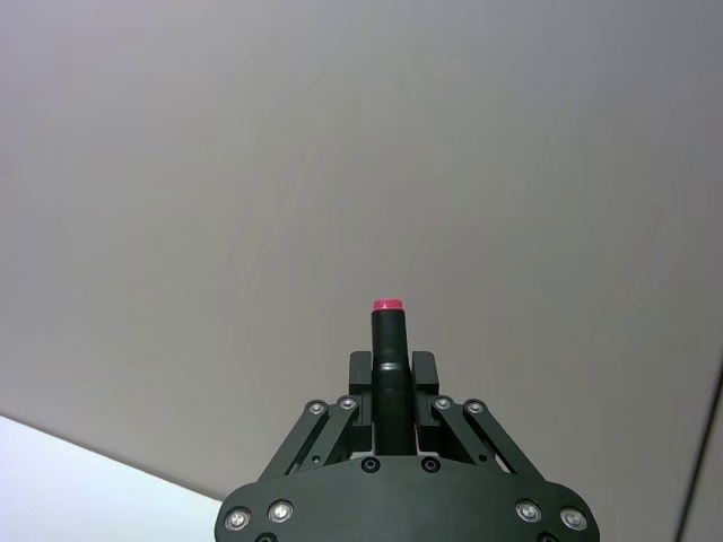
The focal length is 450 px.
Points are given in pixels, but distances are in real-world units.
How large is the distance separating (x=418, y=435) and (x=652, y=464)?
0.22 m

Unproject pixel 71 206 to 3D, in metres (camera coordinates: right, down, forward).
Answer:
(-0.274, -0.061, 0.413)

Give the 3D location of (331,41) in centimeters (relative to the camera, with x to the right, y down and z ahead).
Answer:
(-2.1, -15.1, 28.9)

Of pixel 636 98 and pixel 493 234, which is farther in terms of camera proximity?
pixel 493 234

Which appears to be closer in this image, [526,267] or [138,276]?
[526,267]

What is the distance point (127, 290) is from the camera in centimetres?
41.3

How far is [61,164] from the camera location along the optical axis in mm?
405

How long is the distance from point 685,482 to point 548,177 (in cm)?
20.8

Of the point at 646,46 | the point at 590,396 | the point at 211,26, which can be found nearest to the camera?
the point at 646,46

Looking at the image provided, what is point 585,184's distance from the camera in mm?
255

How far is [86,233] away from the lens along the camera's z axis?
0.41 metres

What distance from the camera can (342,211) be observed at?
0.32m

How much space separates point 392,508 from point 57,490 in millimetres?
472

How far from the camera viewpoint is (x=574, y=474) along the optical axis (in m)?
0.30

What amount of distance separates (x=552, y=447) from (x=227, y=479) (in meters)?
0.30

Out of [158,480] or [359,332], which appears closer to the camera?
[359,332]

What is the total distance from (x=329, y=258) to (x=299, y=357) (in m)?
0.09

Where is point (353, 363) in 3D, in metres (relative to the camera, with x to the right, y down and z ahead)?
(-0.004, 0.034, 0.163)

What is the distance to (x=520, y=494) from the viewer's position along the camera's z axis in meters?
0.11

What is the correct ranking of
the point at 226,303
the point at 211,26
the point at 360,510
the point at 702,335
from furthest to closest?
the point at 226,303, the point at 211,26, the point at 702,335, the point at 360,510

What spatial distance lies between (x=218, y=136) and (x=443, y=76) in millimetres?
174

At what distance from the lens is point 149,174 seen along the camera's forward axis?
371 mm

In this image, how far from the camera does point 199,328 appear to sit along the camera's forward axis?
1.282 feet
